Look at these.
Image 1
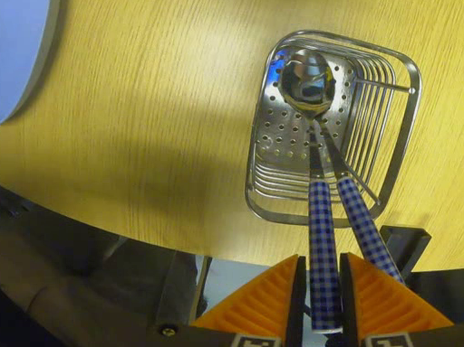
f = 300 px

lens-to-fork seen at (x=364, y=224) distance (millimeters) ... 139
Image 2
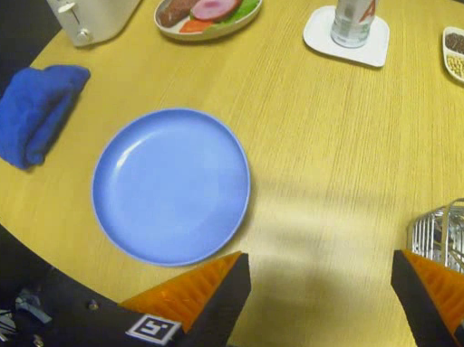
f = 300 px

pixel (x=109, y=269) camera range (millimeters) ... 331
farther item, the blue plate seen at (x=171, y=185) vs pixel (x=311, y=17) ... pixel (x=311, y=17)
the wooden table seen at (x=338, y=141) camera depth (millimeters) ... 344
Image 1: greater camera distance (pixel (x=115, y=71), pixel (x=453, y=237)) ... pixel (x=453, y=237)
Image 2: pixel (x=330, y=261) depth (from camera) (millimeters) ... 294
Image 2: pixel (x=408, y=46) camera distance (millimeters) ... 384
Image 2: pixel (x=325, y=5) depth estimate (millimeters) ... 454
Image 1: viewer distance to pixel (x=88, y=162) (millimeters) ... 257
